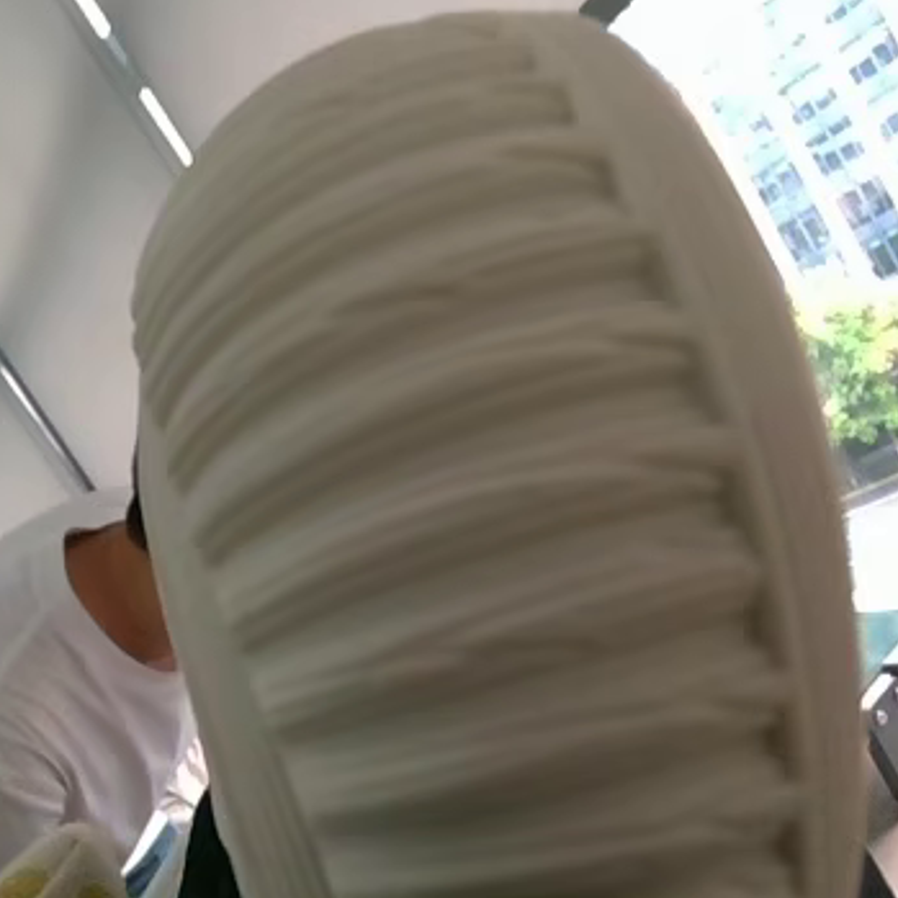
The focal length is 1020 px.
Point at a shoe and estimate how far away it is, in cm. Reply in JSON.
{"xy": [492, 474], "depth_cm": 7.5}
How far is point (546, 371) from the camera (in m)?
0.075
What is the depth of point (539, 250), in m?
0.076
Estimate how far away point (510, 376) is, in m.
0.075
